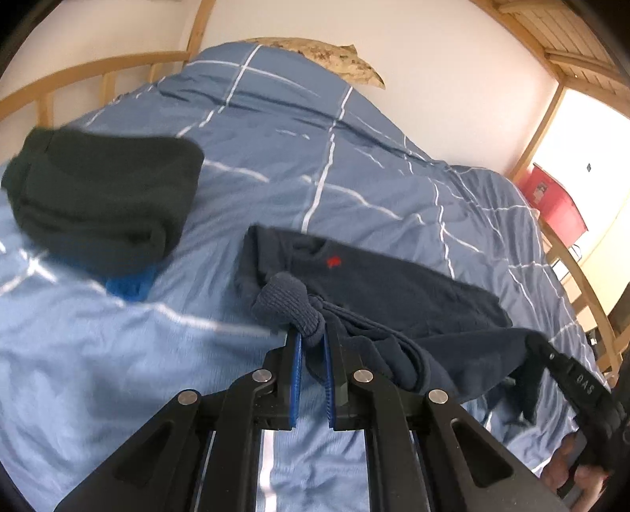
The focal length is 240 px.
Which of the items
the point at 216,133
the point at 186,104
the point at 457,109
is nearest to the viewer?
the point at 216,133

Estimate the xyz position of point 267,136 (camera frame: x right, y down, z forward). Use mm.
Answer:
(-105, -267, 492)

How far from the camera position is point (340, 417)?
60mm

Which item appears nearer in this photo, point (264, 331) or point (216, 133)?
point (264, 331)

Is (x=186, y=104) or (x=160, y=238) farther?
(x=186, y=104)

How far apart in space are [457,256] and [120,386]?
0.598 meters

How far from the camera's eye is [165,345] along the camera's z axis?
6.73 inches

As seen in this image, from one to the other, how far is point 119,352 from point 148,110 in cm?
58.8

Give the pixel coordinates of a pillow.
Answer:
(335,57)

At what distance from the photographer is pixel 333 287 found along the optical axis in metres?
0.280

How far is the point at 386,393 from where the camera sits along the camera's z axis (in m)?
0.064

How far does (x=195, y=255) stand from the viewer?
243mm

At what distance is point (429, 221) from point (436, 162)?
666 millimetres

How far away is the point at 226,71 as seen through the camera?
52.8 cm

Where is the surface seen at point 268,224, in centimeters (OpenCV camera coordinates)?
(-6.3, -4.2, 32.3)

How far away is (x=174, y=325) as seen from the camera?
0.616ft

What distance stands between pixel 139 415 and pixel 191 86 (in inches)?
31.27

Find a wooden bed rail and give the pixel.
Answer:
[77,73]

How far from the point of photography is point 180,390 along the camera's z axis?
0.490 ft
